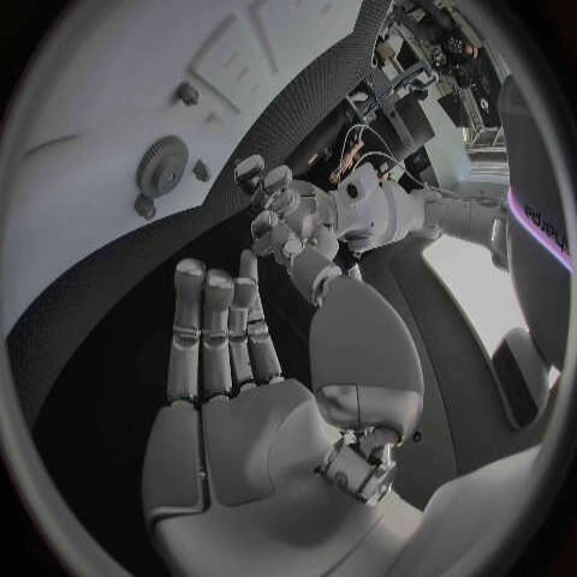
Query: point <299, 351> further from lens than point <184, 204>
Reply YES or NO.
Result: YES
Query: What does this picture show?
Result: It shows a robot's open hand up close, with another robotic hand behind it and a few dark round parts on a light surface to the left.
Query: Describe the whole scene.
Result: A grey robotic hand with jointed fingers fills the lower part of a round, fisheye view, and a second robot hand and arm reach in from the right. On the left, a large toothed wheel and several smaller dark pieces sit on a pale surface with a dark textured edge. Cables and cluttered equipment are visible in the background at the top right.
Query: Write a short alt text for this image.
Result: A fisheye view of two grey robot hands beside a pale surface with gear-like parts on it.
Query: Which would the camera see as farther away: point <287, 339> or the small gear at <162, 166>?
Result: Looks like point <287, 339>.
